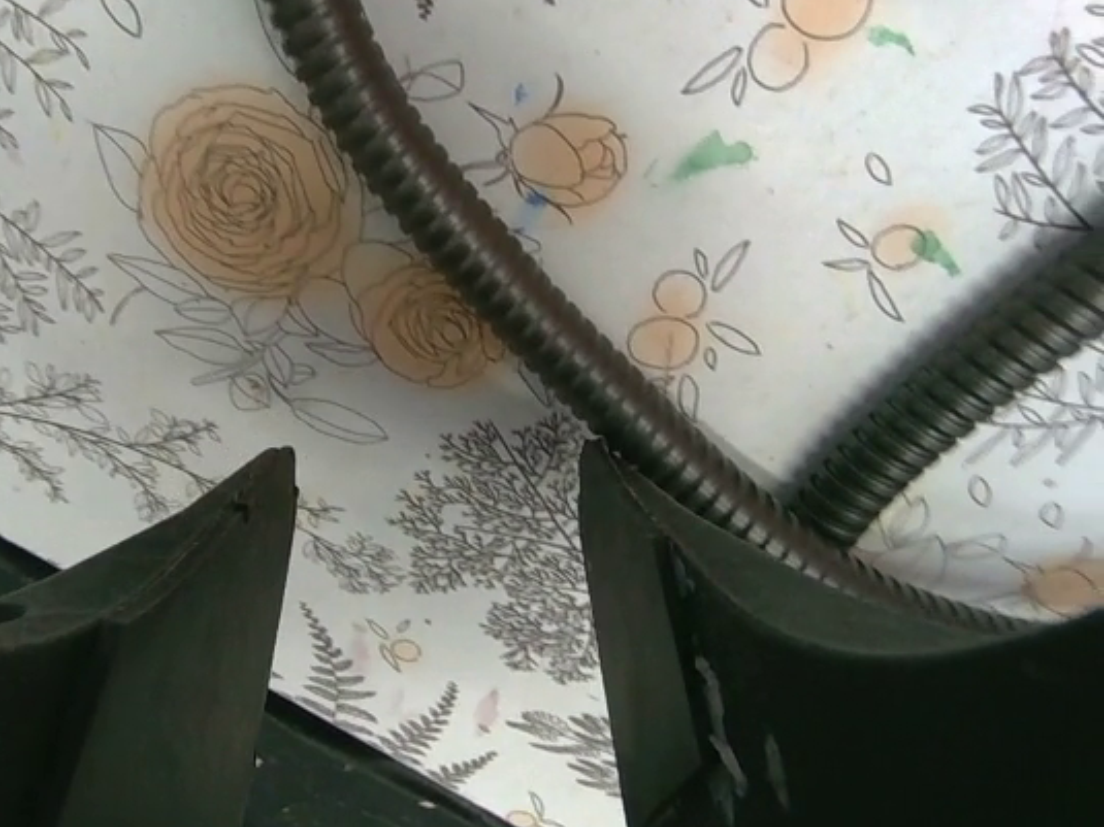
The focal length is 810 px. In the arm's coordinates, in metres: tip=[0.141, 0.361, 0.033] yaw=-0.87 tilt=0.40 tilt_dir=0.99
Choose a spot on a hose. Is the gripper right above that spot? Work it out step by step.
Hose: at (1051, 318)
Spot straight below the gripper: (448, 420)
Gap right in the picture ≈ 0.099 m
Gap up in the picture ≈ 0.033 m
Picture right, in the arm's axes = (cos(yaw), sin(yaw)) = (cos(-0.87), sin(-0.87)) = (0.645, -0.764)
Picture up, in the arm's axes = (-sin(yaw), cos(yaw)) = (0.764, 0.645)
Move = gap right × picture right + gap up × picture up = 0.099 × (0.645, -0.764) + 0.033 × (0.764, 0.645) = (0.089, -0.054) m
Goal = tip + move = (0.141, 0.361) + (0.089, -0.054) = (0.230, 0.307) m
Length of the move = √(0.089² + (-0.054)²) = 0.104 m
Lined up (within 0.02 m)? 0.104 ≥ 0.02, so no
